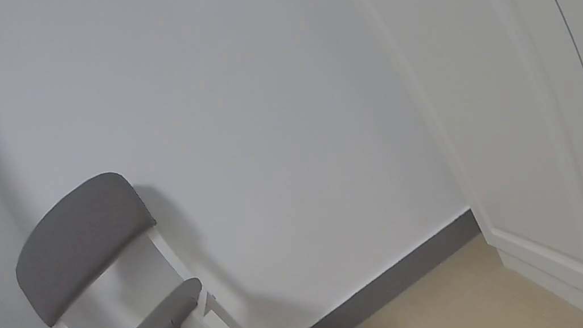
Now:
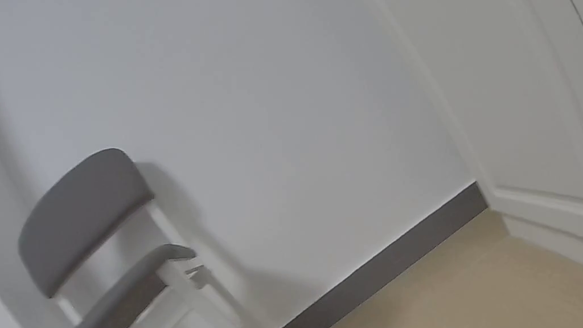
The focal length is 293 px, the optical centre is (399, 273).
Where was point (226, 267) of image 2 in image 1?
[227, 291]
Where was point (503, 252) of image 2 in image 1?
[496, 283]
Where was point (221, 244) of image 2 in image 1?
[222, 268]
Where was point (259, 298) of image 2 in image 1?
[259, 320]
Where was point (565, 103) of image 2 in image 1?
[570, 182]
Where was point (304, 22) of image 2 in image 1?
[308, 46]
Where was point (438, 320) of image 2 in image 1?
out of view
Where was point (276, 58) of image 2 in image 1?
[279, 83]
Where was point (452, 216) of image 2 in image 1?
[446, 242]
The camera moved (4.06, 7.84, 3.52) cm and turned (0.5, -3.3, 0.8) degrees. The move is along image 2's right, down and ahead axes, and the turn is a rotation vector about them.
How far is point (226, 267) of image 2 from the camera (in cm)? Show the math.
Same point in image 1: (227, 291)
Lens distortion: too large to triangulate
Depth by eye ≈ 74.4 cm
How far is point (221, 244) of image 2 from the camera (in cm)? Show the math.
Same point in image 1: (222, 268)
Lens distortion: too large to triangulate
Depth by eye ≈ 71.9 cm
